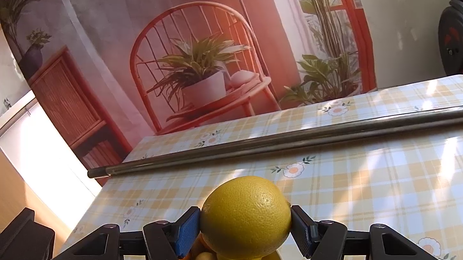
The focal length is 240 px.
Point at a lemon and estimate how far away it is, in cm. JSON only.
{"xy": [246, 216], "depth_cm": 11.0}
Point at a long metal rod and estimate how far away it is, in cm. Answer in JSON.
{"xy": [422, 120], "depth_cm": 27.2}
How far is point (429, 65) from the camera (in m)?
1.027
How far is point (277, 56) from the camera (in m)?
0.760
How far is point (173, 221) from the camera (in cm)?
35.6
